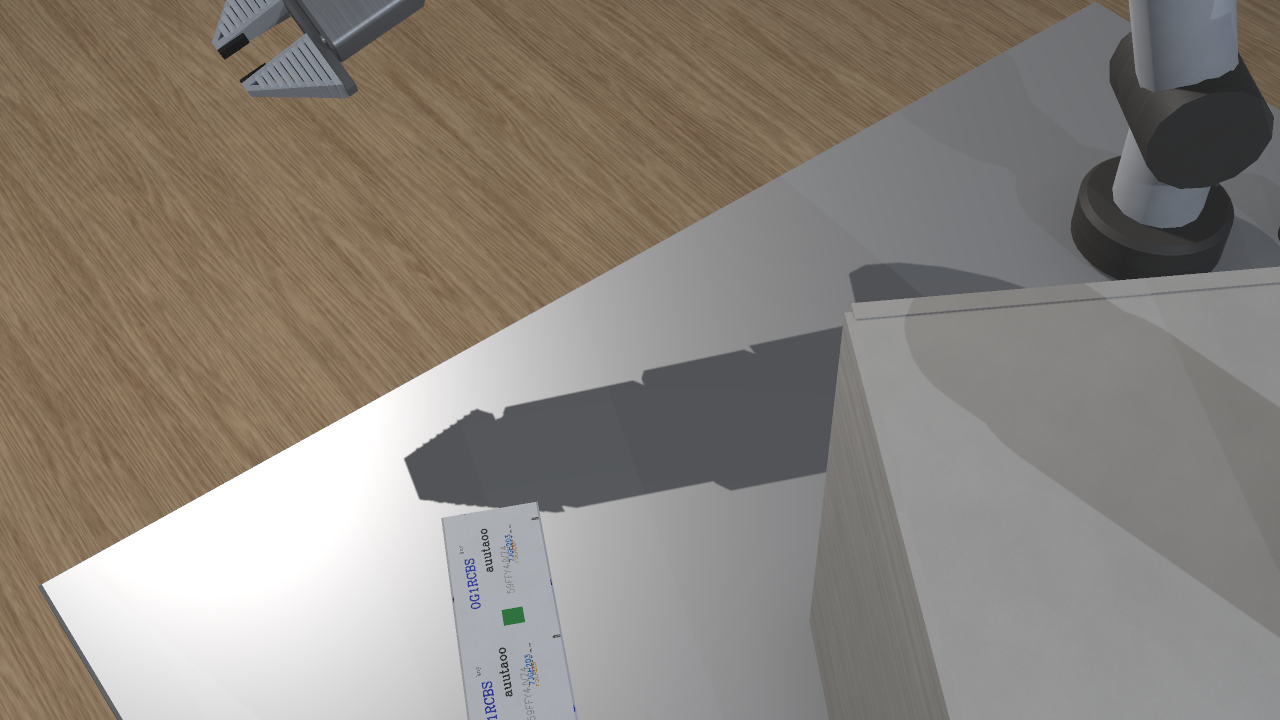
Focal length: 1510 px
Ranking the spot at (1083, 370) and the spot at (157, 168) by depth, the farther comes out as the spot at (157, 168).
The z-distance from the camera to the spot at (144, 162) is 2.11 m.
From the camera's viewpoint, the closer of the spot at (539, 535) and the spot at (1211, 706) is the spot at (1211, 706).
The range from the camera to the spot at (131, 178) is 2.08 m.
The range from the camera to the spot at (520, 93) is 2.19 m.
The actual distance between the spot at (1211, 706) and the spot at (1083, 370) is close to 0.14 m.
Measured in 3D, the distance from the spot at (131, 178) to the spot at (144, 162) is 0.04 m.
